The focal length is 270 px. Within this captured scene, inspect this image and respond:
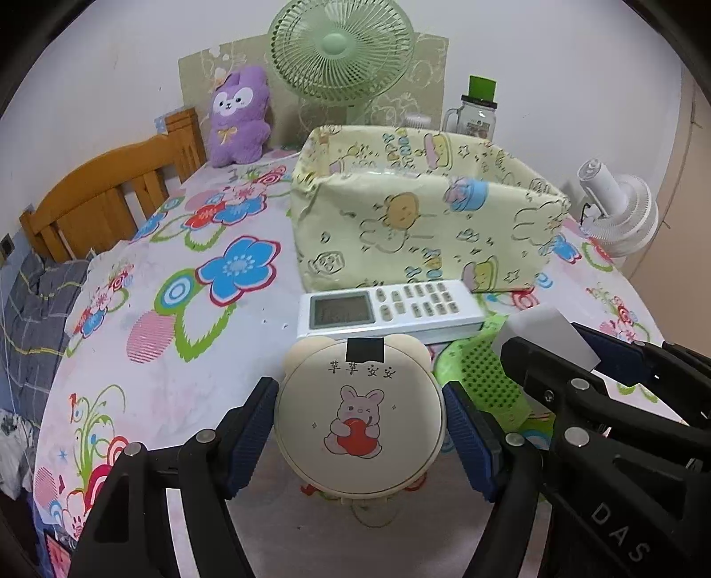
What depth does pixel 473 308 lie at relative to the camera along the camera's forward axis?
0.562 ft

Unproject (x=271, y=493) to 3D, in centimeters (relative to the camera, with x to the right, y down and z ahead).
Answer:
(-4.7, 9.8, 11.8)

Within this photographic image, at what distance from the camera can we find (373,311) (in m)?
0.17

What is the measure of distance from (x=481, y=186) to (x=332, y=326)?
0.399 feet

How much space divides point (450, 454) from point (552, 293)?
0.615ft

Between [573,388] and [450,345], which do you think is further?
[450,345]

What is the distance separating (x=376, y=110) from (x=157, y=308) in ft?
1.86

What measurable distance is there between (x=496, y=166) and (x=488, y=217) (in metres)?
0.13

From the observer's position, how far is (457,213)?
0.15 meters

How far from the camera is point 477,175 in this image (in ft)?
0.87

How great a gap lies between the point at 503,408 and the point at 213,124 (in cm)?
61.9

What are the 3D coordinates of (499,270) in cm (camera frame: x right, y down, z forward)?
(10.9, -3.1, 18.9)

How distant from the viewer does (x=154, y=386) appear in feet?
0.51

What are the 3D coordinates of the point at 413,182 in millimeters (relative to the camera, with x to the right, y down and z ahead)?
(30, -69, 134)

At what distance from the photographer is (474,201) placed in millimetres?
143

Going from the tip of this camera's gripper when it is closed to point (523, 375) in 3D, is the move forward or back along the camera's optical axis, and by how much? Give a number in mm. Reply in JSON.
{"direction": "back", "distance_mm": 35}

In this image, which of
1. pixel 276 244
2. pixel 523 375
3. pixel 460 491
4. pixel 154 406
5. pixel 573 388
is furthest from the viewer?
pixel 276 244

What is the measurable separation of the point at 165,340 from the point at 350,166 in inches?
9.54

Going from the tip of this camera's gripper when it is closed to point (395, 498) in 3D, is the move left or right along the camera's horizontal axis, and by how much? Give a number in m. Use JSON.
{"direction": "right", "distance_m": 0.020}

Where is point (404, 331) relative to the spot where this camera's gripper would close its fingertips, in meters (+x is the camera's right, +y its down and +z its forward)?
(0.028, -0.023, 0.032)

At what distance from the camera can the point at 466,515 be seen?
10.9cm

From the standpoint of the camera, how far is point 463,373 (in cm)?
15.8

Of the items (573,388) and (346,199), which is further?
(346,199)

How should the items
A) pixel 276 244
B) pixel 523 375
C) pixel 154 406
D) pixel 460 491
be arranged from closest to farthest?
pixel 523 375
pixel 460 491
pixel 154 406
pixel 276 244

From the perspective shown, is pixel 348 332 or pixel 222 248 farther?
pixel 222 248

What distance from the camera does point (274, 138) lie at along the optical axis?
509mm

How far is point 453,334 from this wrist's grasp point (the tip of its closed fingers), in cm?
7.7
